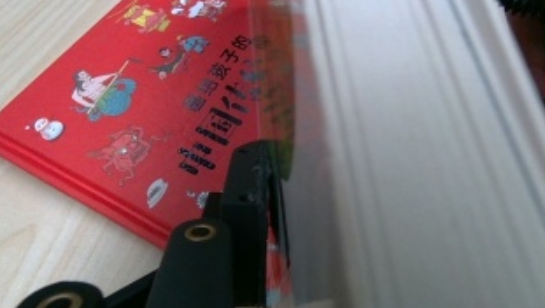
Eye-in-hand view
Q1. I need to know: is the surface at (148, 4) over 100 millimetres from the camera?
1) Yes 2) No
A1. 1)

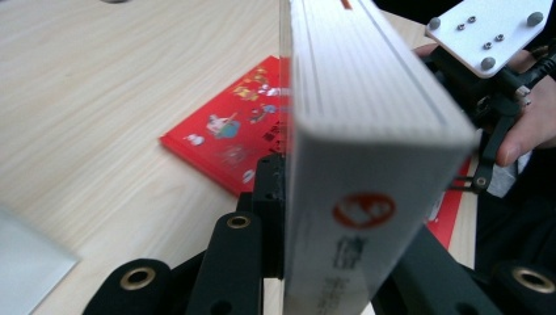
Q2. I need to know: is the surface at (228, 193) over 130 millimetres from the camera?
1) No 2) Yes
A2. 2)

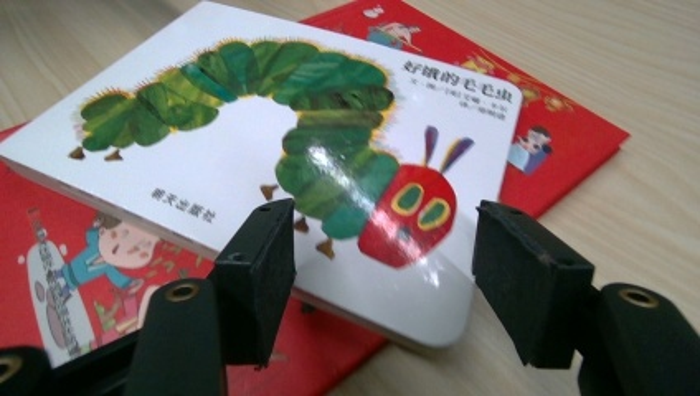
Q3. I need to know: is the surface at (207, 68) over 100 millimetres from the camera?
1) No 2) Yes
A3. 2)

